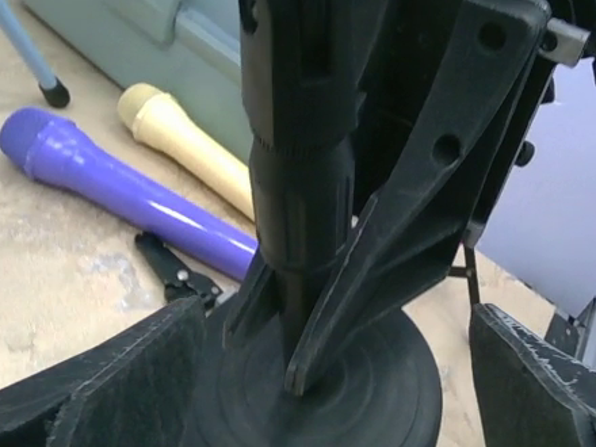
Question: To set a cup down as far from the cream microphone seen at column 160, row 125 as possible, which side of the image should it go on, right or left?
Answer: right

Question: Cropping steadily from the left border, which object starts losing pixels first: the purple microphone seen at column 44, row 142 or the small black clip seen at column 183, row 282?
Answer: the purple microphone

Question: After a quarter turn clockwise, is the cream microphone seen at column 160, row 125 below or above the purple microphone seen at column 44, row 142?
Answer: below

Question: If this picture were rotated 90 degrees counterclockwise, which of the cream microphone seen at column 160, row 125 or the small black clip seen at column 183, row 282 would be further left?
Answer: the cream microphone

